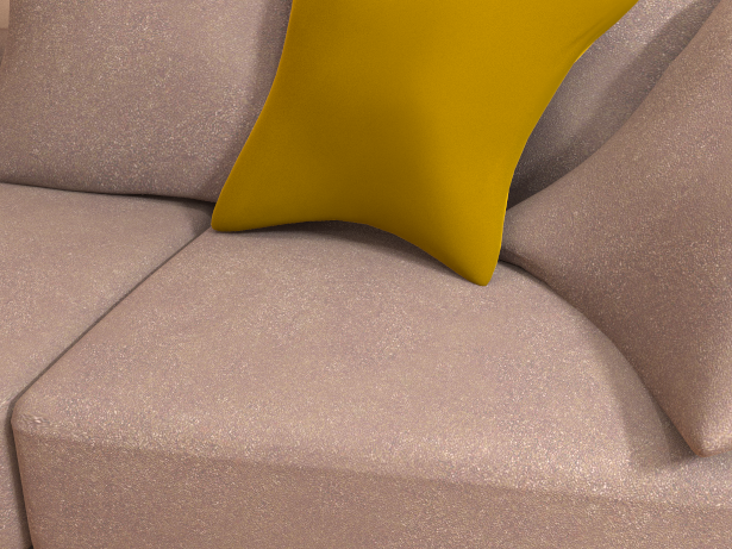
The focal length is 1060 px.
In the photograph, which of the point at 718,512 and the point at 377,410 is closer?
the point at 718,512

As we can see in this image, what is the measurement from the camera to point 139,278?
163 centimetres

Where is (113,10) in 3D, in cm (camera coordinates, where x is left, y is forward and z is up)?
(43, 185, 45)

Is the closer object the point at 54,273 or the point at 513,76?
the point at 513,76

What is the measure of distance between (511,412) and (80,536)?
540 millimetres

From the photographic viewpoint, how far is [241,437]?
1.20 meters

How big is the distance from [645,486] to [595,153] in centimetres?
59

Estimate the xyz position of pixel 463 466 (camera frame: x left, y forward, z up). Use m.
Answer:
(-0.11, 1.14, -0.21)

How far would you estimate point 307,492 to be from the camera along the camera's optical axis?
3.92 feet

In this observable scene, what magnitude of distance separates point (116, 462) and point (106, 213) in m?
0.71

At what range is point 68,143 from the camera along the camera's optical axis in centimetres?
191

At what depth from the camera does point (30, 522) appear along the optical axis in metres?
1.32

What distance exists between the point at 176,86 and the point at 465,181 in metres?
0.60

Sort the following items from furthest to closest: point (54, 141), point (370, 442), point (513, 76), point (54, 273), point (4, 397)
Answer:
point (54, 141), point (54, 273), point (513, 76), point (4, 397), point (370, 442)

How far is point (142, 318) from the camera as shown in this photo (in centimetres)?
144

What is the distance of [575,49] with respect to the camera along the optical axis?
1.49 m

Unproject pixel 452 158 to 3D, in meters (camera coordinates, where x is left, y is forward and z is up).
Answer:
(-0.12, 1.47, 0.16)

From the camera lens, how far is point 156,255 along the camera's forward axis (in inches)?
67.2

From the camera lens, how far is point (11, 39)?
6.60 ft

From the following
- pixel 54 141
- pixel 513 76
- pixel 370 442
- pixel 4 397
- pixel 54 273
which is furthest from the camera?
pixel 54 141

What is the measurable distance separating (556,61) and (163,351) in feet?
2.21

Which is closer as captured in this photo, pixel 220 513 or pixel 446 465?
pixel 446 465

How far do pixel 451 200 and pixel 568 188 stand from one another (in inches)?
6.6
